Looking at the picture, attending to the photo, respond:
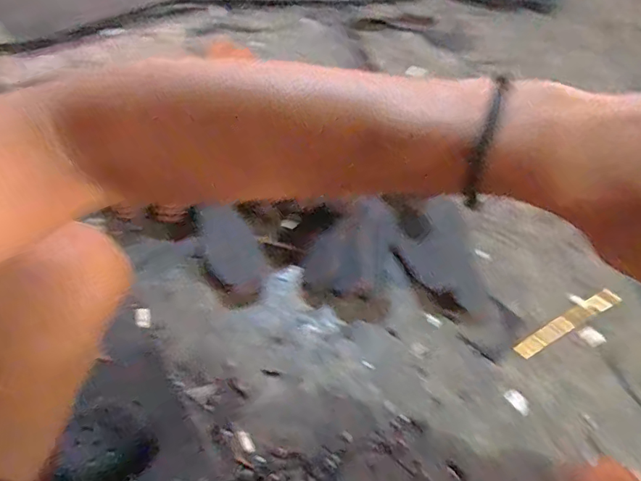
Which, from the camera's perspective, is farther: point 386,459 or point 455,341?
point 455,341

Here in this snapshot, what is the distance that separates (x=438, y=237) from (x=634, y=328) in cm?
37.0

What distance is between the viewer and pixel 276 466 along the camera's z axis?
0.640 metres

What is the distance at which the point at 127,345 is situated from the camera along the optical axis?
0.703m

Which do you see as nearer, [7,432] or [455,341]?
[7,432]

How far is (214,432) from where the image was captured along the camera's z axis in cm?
65.7

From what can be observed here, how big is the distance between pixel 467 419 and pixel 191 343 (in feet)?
1.366

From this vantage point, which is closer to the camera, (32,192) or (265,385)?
(32,192)

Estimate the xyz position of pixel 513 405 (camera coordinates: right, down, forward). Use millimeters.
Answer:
(280, 240, 699)

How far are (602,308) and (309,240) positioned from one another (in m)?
0.498

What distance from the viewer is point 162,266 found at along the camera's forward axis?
30.80 inches

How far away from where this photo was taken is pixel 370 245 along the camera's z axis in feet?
2.529

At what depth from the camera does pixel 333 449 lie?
0.651 metres

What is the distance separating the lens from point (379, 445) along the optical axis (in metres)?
0.654

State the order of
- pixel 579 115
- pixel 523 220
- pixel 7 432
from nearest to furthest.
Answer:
pixel 579 115, pixel 7 432, pixel 523 220

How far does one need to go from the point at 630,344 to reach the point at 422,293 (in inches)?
14.48

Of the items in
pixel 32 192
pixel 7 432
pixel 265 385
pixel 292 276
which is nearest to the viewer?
pixel 32 192

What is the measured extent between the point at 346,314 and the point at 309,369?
4.03 inches

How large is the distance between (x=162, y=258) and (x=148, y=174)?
0.586m

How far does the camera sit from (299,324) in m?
0.737

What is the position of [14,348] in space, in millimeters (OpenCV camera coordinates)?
(-222, 78, 349)

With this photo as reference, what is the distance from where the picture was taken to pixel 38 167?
22.0cm

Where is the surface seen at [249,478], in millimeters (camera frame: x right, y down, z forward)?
(-93, 313, 631)
